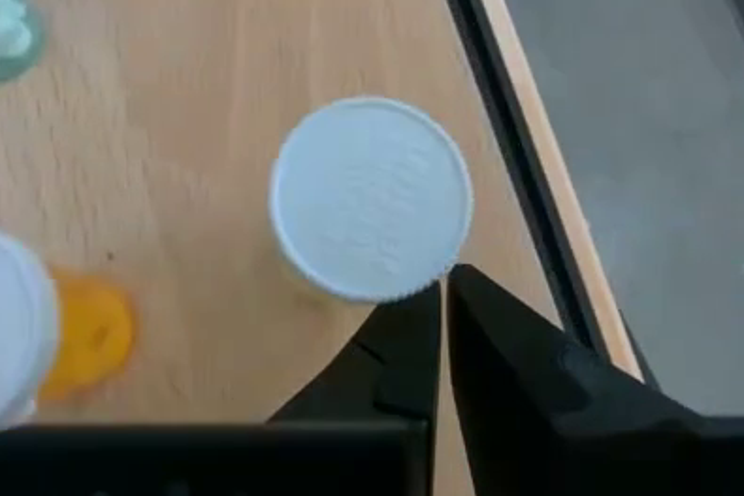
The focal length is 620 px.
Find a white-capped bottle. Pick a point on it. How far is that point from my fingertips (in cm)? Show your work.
Where the fingertips would meet: at (454, 298), depth ≈ 10.9 cm
White-capped bottle: at (368, 200), depth ≈ 7.7 cm
Forward = object depth - fingertip depth = 7.7 - 10.9 = -3.2 cm
Right of the fingertips ≈ -1.4 cm
Down from the fingertips ≈ -1.8 cm
Distance = √(forward² + right² + down²) = √((-3.2)² + (-1.4)² + (-1.8)²) = 3.9 cm
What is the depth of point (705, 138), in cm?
133.8
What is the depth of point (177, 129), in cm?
13.8
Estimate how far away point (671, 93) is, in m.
1.348
